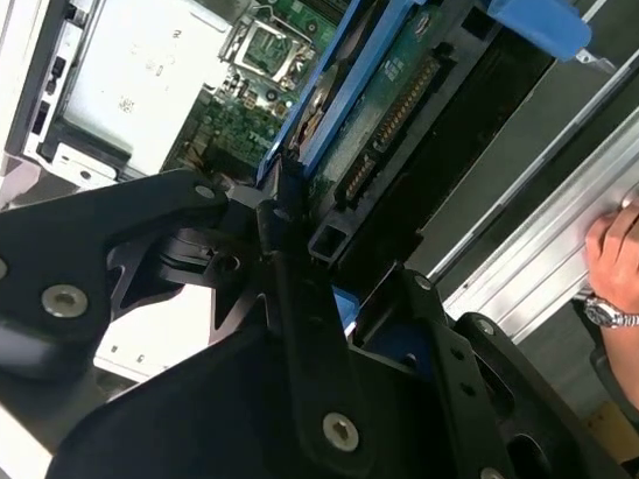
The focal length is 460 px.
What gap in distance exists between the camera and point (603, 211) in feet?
1.870

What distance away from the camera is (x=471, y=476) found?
2.83 inches

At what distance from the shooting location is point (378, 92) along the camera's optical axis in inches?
5.15

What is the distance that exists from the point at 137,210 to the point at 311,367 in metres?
0.049

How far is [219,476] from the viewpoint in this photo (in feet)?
0.198

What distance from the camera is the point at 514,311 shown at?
2.148ft

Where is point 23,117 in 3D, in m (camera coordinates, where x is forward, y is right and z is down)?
(0.304, -0.203, -0.084)

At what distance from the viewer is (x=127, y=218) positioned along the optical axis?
0.090 metres

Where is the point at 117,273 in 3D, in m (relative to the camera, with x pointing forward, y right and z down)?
(0.096, -0.043, 0.007)

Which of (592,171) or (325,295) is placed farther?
(592,171)

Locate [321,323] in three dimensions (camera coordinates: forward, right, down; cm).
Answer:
(8.6, 0.0, 1.6)

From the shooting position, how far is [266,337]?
84 millimetres

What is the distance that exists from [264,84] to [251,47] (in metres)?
0.037

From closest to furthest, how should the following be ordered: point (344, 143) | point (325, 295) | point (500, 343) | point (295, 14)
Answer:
point (325, 295) → point (500, 343) → point (344, 143) → point (295, 14)

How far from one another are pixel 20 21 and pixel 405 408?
51.3 centimetres

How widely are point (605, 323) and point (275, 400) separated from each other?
68.9cm

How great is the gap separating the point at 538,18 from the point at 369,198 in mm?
55

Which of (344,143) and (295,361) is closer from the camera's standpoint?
(295,361)

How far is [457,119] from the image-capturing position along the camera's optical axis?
11.1cm

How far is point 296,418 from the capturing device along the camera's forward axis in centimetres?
6.6

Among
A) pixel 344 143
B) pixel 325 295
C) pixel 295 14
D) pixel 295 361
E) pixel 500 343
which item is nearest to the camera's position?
pixel 295 361

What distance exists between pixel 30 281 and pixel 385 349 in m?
0.081
